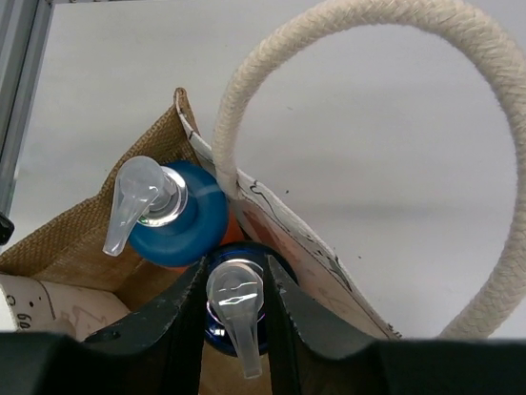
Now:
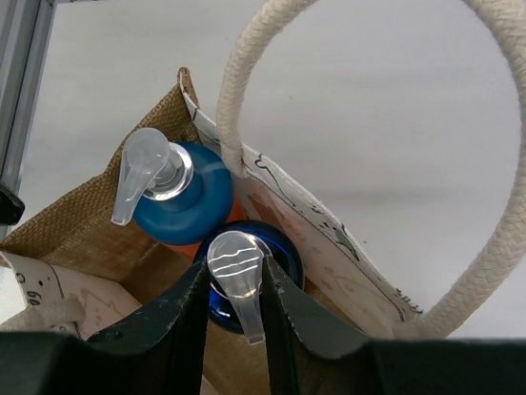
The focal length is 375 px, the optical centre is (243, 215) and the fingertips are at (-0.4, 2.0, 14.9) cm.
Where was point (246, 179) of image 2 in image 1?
[241, 201]
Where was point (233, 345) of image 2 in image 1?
[226, 359]
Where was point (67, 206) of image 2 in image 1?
[59, 227]
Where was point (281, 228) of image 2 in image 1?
[276, 248]
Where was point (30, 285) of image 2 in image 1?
[21, 307]
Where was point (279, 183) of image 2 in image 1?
[274, 209]
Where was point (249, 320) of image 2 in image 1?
[244, 349]
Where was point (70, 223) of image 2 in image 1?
[63, 242]
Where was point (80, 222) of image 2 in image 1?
[73, 241]
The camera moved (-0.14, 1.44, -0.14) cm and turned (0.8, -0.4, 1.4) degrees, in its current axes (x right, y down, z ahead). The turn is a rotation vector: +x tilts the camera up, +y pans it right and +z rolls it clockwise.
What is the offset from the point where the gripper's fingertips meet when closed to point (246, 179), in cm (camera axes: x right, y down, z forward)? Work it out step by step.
Match in image 1: (241, 201)
Lens distortion: small
Without the rotation = (241, 201) rotated by (-0.8, 0.4, -1.4) degrees = (243, 206)
Disparity in y = 206 - 179 = 27 px
Pixels from centre = 206 - 215 = -9 px
Depth = (focal length × move down - pixels from centre × move ahead) / disparity = (375 × 1.44 - (-9) × (-0.14)) / 27 = (540 - 1.26) / 27 = 538.74 / 27 = 20.0 cm
Right of the camera = (x - centre x) × depth / focal length = (246 - 243) × 20.0 / 375 = 0.2 cm
Down from the camera = (y - centre y) × depth / focal length = (179 - 215) × 20.0 / 375 = -1.9 cm
From the fingertips = (right, down, depth) - fingertips = (0.2, -1.9, 20.0) - (-0.4, 2.0, 14.9) = (0.6, -3.9, 5.1) cm
Would closing now pinch that exact spot? no
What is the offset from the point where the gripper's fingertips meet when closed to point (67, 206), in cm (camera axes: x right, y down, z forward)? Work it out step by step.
Match in image 1: (59, 227)
Lens distortion: small
Without the rotation = (59, 227) rotated by (-0.8, 0.4, -1.4) degrees = (63, 237)
Disparity in y = 237 - 206 = 31 px
Pixels from centre = 237 - 215 = 22 px
Depth = (focal length × move down - pixels from centre × move ahead) / disparity = (375 × 1.44 - 22 × (-0.14)) / 31 = (540 - (-3.08)) / 31 = 543.08 / 31 = 17.5 cm
Right of the camera = (x - centre x) × depth / focal length = (67 - 243) × 17.5 / 375 = -8.2 cm
Down from the camera = (y - centre y) × depth / focal length = (206 - 215) × 17.5 / 375 = -0.4 cm
From the fingertips = (right, down, depth) - fingertips = (-8.2, -0.4, 17.5) - (-0.4, 2.0, 14.9) = (-7.8, -2.4, 2.6) cm
Would closing now pinch that exact spot? no
